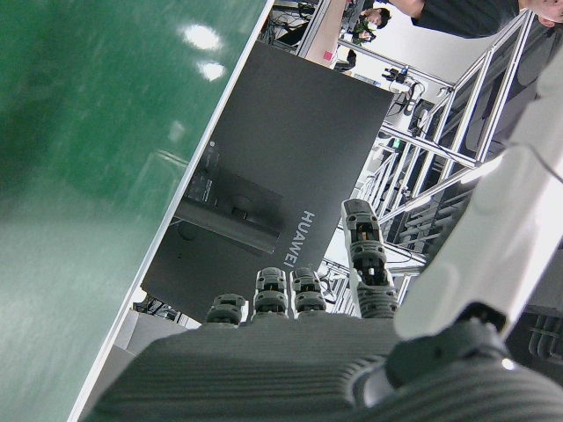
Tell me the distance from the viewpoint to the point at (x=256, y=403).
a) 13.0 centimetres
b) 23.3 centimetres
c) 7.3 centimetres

c

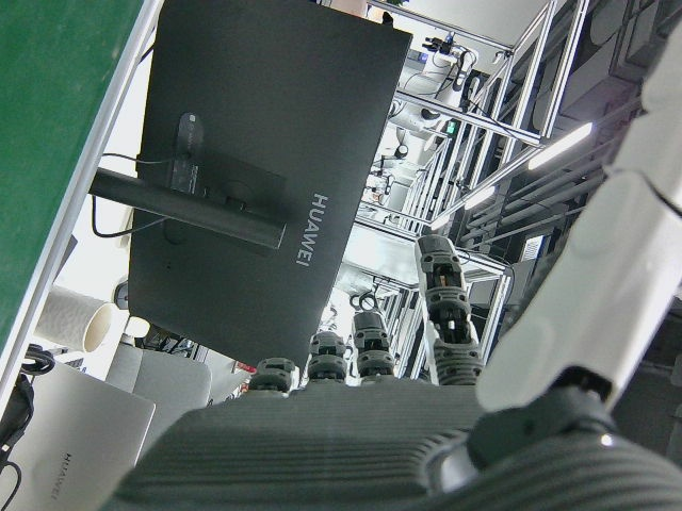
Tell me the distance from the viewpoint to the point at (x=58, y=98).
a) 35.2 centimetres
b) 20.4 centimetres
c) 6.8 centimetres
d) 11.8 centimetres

b

